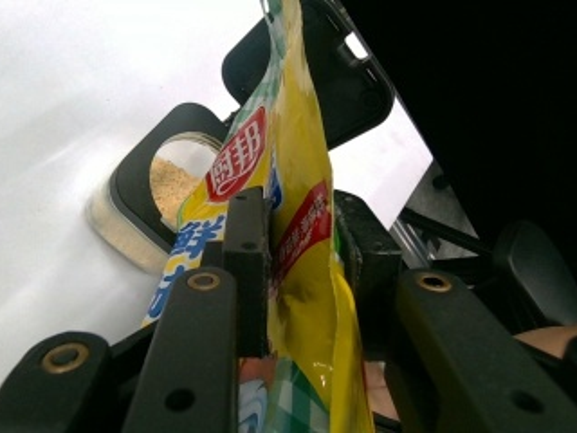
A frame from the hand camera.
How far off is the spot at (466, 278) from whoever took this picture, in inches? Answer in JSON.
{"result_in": 56.8}
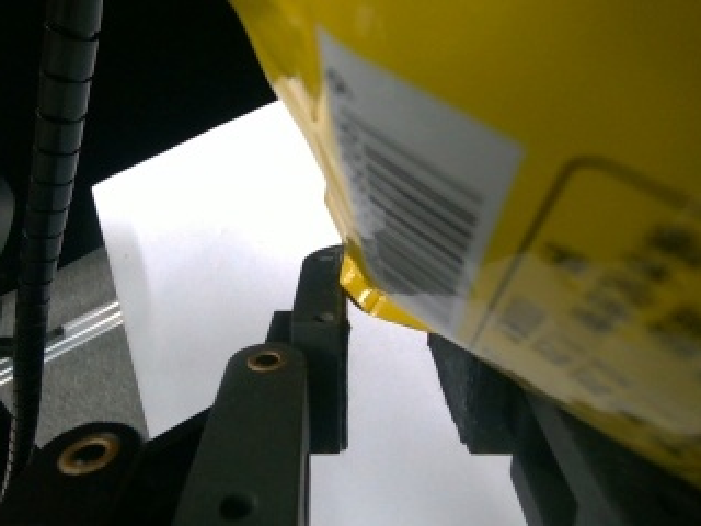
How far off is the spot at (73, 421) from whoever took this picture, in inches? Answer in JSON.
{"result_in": 39.2}
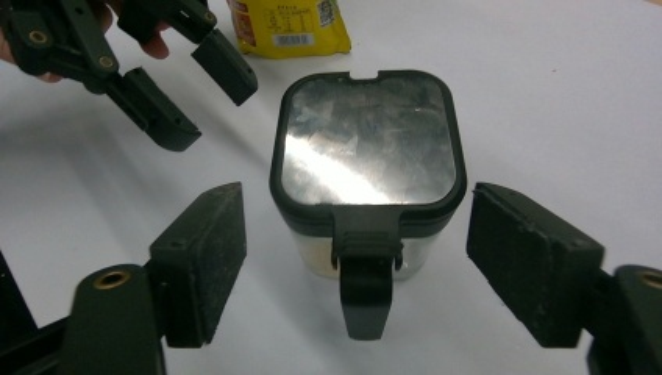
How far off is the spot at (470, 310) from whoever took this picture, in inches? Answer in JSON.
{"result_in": 7.1}
